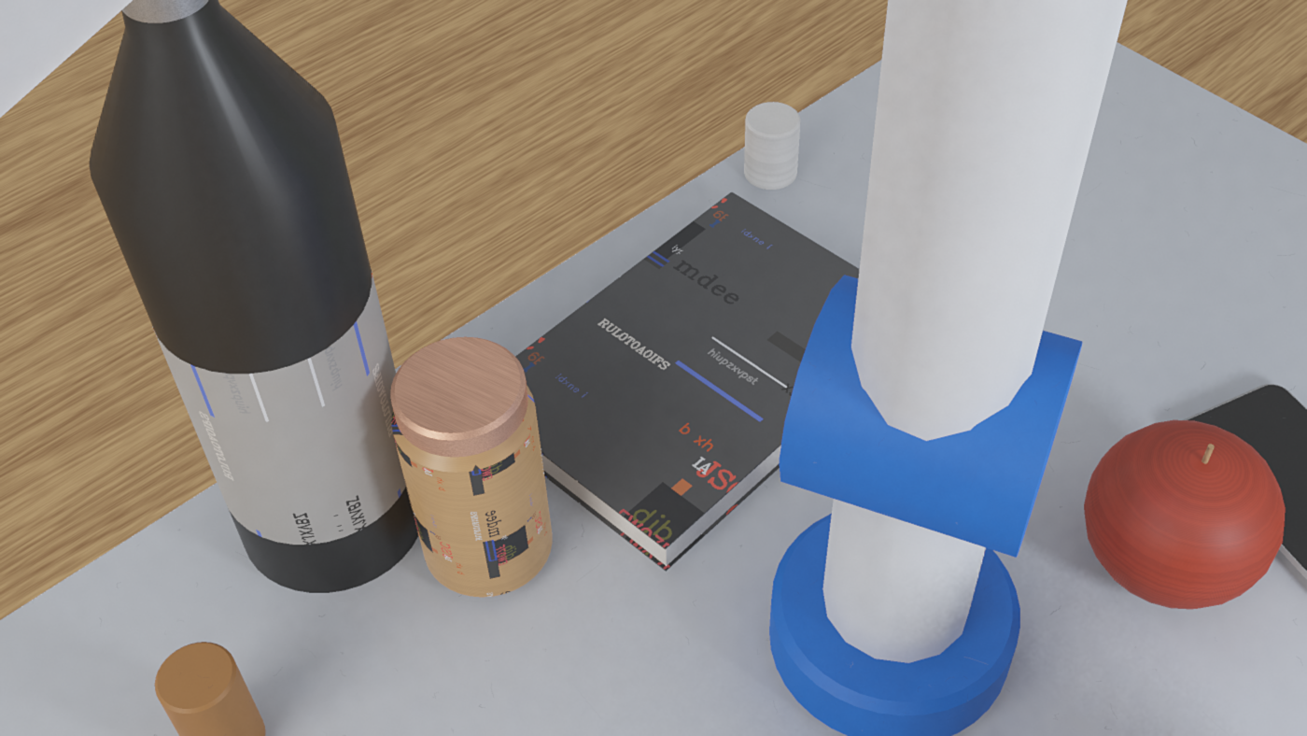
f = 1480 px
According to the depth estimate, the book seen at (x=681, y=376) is twenty-nine inches from the camera.
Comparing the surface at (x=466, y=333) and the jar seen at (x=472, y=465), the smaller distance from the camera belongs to the jar seen at (x=472, y=465).
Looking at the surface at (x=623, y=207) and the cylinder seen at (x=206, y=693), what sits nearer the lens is the cylinder seen at (x=206, y=693).
